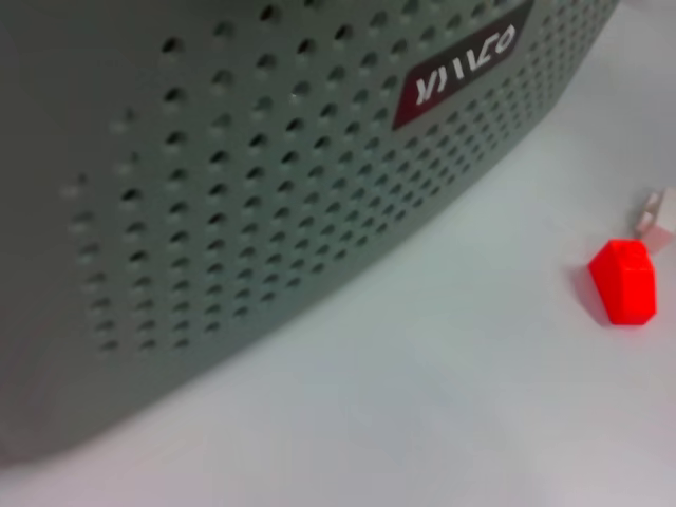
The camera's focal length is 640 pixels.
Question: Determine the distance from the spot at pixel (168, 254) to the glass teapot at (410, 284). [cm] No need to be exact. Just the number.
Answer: can't see any glass teapot

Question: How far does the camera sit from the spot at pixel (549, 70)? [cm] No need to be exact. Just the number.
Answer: 26

